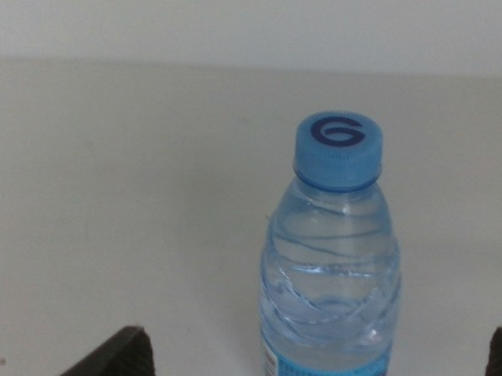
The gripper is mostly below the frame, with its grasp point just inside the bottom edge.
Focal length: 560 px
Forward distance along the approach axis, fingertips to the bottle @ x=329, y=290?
0.094 meters
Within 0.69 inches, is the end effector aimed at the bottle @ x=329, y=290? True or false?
False
